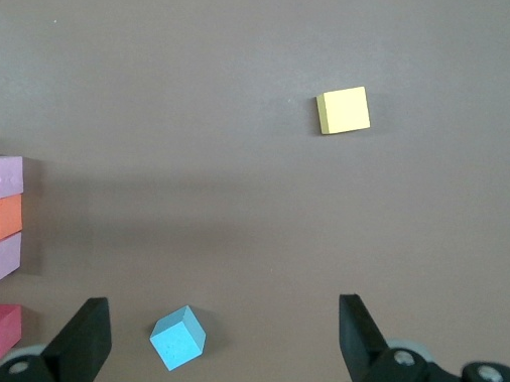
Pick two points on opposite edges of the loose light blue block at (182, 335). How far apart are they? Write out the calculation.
Actual span: about 7.6 cm
Edges: (156, 350), (200, 326)
Span in the image = sqrt((200 - 156)^2 + (350 - 326)^2) = 50 px
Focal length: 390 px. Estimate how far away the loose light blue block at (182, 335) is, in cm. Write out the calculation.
Depth = focal length * actual span / span in the image = 390 * 7.6 / 50 = 59.3 cm
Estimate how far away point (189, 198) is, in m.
0.629
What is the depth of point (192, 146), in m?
0.622
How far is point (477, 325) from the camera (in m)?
0.640
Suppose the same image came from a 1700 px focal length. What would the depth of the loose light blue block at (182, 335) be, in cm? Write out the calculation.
Depth = focal length * actual span / span in the image = 1700 * 7.6 / 50 = 258.4 cm
